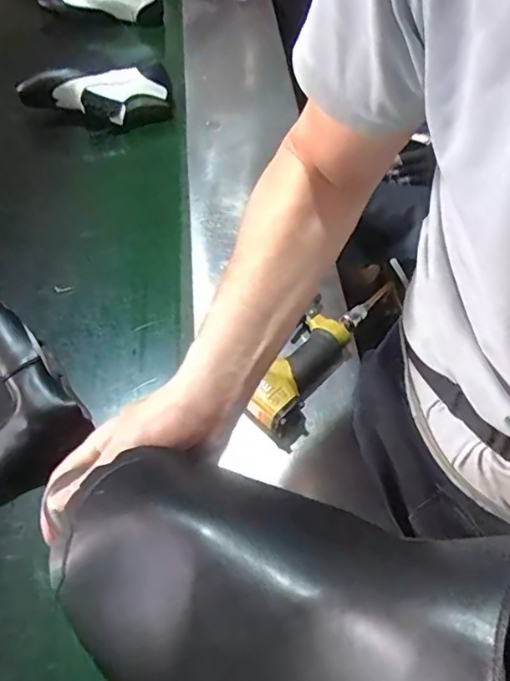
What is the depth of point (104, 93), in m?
0.892
